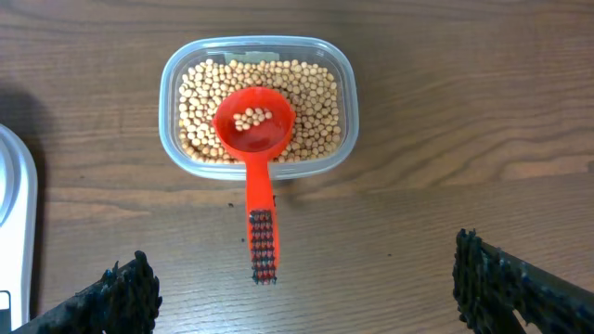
How far must I translate sideways so my jaws align with the bowl located at (248, 49) in centimeters?
Answer:
4.1 cm left.
Is the white scale located at (17, 166) on the left or right of the gripper as seen in the photo?
Answer:
Left.
Looking through the gripper camera, what's the vertical distance between the gripper's aim line and the bowl located at (248, 49) in centimeters?
Answer:
5.4 cm up.
how much left or right till im lined up with the red scoop located at (256, 144)
Use centimeters.
Answer:
3.3 cm left.
